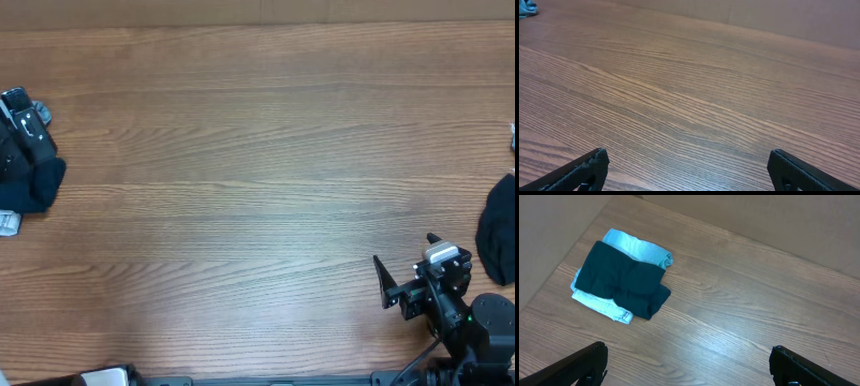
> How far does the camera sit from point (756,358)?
52.1 centimeters
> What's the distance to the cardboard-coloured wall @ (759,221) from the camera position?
59.1 centimeters
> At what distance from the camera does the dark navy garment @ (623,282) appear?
52.5 centimeters
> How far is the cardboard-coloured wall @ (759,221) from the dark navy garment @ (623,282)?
49.4 centimeters
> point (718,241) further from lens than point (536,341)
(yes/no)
Yes
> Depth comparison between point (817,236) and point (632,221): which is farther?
Point (632,221)
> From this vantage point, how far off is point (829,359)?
53.4 centimeters
